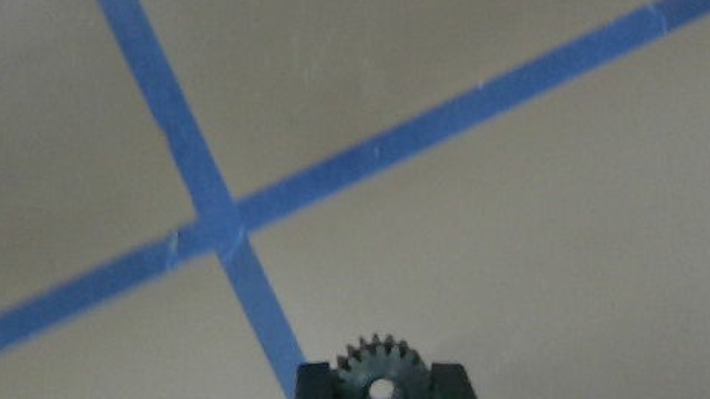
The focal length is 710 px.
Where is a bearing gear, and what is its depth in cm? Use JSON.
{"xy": [381, 382], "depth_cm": 15.6}
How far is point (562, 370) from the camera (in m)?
0.216
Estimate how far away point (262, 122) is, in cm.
19.8
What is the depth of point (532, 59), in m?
0.203
